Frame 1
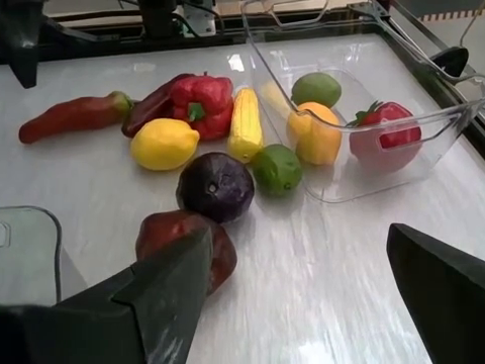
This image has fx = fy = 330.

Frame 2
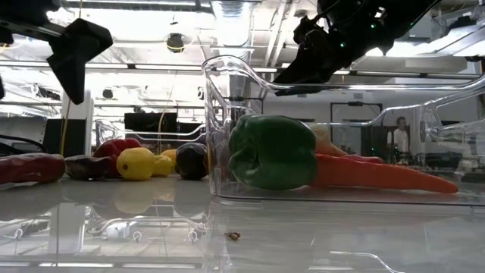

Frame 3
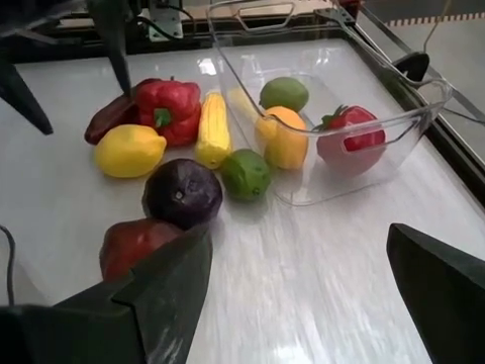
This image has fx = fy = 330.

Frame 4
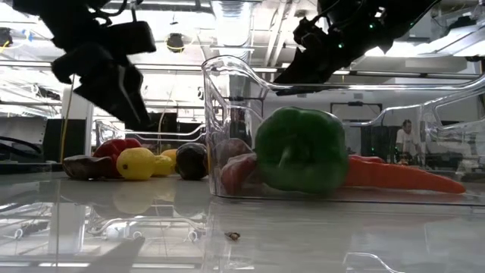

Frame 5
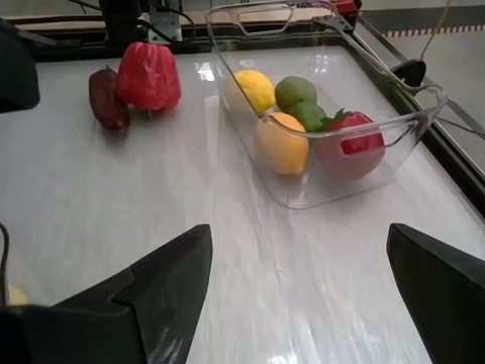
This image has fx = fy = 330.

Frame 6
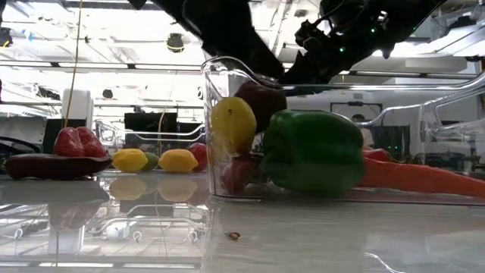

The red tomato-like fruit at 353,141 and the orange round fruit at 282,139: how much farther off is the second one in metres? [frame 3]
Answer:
0.042 metres
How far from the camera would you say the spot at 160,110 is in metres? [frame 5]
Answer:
0.443 metres
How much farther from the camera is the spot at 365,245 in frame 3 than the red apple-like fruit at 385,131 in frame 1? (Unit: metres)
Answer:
0.046 metres
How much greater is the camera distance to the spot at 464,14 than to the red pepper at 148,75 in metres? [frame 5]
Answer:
2.740 metres
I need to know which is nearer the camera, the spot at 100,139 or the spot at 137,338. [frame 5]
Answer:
The spot at 137,338
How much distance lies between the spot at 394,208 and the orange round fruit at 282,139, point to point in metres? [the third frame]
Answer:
0.137 metres
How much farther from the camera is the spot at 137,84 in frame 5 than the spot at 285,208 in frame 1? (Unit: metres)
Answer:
0.058 metres
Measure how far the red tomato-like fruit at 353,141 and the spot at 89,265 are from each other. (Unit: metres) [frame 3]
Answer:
0.251 metres
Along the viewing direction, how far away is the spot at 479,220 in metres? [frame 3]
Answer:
0.314 metres
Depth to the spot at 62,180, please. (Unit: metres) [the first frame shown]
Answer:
0.368 metres
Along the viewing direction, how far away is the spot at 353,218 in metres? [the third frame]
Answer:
0.320 metres
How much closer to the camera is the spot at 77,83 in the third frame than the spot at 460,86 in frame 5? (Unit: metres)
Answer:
1.746 metres
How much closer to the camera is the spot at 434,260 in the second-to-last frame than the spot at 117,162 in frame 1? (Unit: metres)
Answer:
0.306 metres
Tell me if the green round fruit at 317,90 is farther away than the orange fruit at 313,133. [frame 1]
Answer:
Yes
